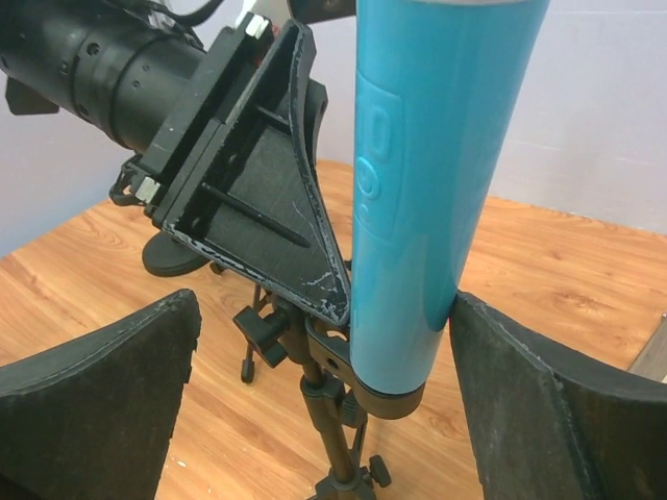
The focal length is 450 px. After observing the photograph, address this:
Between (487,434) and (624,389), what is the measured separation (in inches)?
1.86

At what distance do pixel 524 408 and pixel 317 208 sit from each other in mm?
113

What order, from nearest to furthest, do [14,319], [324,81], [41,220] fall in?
[14,319]
[324,81]
[41,220]

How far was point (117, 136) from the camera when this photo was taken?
20.6 centimetres

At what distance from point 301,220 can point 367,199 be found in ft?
0.263

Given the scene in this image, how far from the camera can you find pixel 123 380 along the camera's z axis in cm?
9.9

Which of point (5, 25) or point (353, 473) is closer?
point (5, 25)

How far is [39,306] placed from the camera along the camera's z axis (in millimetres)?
583

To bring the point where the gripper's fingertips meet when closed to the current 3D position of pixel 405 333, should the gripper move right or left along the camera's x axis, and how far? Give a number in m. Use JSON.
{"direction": "right", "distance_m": 0.025}

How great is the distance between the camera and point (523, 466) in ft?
0.285

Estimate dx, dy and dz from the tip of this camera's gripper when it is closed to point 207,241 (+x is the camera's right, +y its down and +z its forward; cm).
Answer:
(-4.6, -2.1, 3.0)

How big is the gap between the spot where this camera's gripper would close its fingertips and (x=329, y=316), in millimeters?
31

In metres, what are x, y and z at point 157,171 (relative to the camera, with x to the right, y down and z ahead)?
(-0.068, -0.031, 0.174)

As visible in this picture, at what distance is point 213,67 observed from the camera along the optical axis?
177mm

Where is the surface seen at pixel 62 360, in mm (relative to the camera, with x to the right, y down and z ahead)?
(-53, 22, 87)

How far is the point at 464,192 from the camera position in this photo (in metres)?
0.095

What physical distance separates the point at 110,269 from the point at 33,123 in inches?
11.52

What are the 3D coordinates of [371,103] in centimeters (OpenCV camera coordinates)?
(0.7, -2.8, 8.6)

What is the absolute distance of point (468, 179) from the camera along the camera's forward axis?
0.093 meters

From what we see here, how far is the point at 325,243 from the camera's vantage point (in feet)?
0.585

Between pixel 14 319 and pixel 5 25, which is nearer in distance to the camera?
pixel 5 25

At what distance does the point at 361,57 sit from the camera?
0.084 metres

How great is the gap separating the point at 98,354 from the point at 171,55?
150 mm

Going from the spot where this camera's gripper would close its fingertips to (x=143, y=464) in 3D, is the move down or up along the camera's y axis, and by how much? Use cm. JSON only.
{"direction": "down", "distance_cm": 3.5}

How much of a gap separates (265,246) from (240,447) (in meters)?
0.275

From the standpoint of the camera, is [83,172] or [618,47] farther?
[83,172]

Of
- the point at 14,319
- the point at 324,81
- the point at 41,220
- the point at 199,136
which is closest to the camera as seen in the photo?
the point at 199,136
